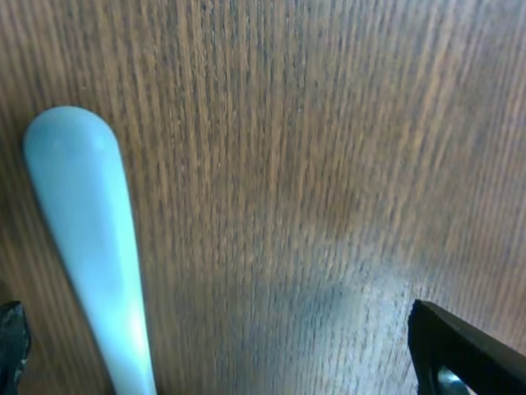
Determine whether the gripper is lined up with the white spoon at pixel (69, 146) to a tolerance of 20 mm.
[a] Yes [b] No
[b] No
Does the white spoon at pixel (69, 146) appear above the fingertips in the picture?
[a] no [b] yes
[b] yes
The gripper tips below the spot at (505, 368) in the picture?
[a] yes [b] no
[b] no
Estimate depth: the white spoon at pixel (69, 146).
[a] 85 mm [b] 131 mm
[a] 85 mm
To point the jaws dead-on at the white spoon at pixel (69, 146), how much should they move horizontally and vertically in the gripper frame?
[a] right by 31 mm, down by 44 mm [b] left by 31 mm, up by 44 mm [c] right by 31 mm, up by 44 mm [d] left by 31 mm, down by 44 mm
[b] left by 31 mm, up by 44 mm
